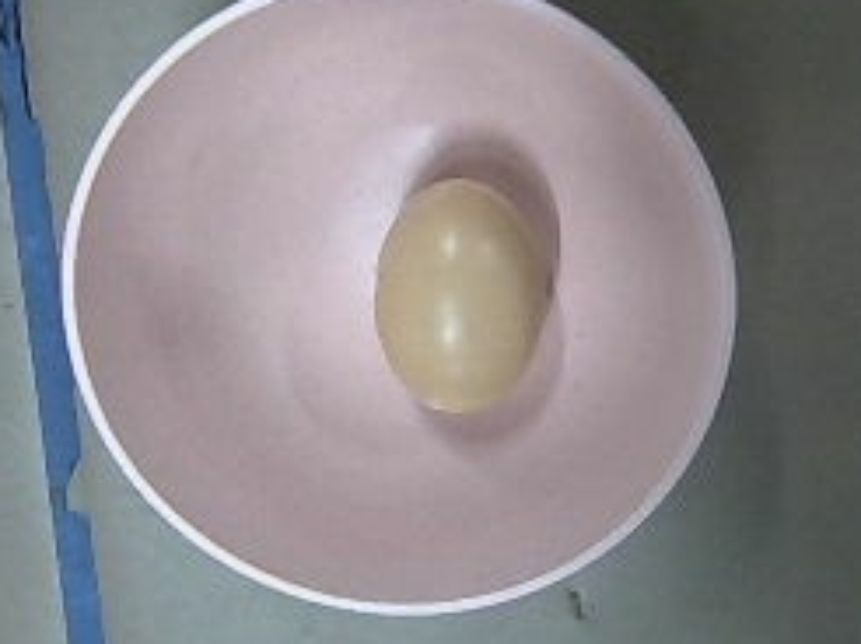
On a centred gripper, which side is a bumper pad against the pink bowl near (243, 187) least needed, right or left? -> right
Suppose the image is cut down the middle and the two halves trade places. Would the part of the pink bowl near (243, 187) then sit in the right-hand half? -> yes
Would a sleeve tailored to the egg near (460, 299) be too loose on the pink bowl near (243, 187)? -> no
